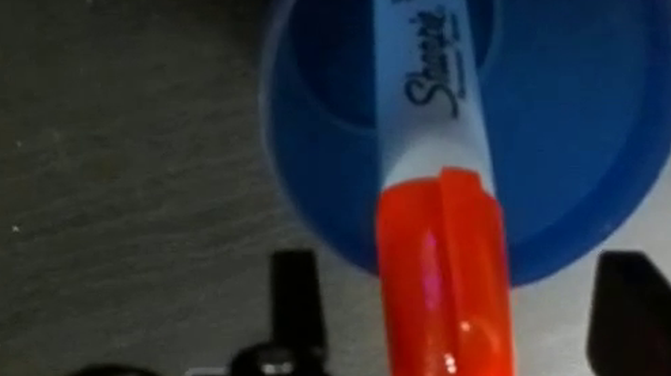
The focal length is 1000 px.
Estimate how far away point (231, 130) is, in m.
0.253
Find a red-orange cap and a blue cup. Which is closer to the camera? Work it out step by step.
Red-orange cap: at (442, 226), depth ≈ 16.3 cm
Blue cup: at (575, 6), depth ≈ 20.4 cm
Depths: 16.3 < 20.4
Closer to the camera: red-orange cap
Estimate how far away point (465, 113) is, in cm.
18.6
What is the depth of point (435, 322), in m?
0.155
